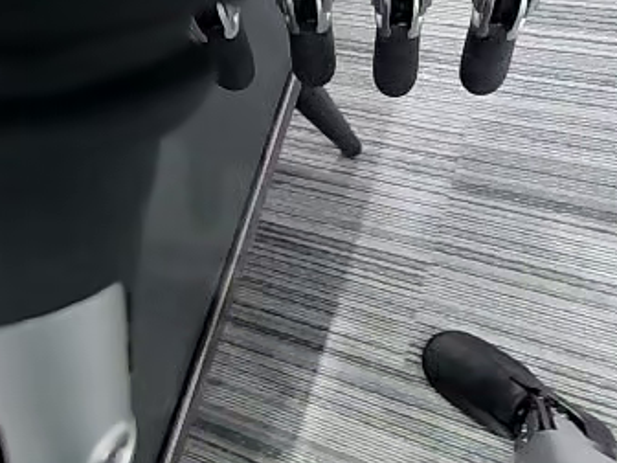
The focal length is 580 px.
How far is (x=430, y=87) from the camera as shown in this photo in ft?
2.08

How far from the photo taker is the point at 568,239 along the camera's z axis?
54.7 centimetres

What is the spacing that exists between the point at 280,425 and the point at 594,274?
34.6 centimetres

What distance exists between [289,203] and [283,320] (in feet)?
0.44

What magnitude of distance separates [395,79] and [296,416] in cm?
48.0

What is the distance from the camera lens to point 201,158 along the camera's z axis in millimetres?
348

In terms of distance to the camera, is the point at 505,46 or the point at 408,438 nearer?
the point at 505,46

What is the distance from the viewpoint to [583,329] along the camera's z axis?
0.52 metres

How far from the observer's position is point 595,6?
23.29 inches

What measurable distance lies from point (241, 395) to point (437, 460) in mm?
213

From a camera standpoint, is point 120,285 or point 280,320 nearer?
point 120,285

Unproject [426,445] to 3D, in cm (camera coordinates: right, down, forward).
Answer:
(11.4, 20.4, 54.8)

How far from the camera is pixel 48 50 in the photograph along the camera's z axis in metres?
0.06

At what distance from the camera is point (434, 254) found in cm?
58.7

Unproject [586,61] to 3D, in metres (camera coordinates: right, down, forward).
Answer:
(0.292, -0.178, 0.581)

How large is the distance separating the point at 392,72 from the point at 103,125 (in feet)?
0.42

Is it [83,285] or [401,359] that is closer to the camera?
[83,285]

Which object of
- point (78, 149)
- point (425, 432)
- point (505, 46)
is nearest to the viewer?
point (78, 149)

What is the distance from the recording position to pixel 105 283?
3.10 inches

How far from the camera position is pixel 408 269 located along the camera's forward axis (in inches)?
23.35

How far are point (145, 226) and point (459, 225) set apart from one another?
0.36m

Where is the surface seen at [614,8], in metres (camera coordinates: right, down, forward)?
(0.324, -0.236, 0.584)

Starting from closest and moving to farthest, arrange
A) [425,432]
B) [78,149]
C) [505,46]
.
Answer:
[78,149]
[505,46]
[425,432]
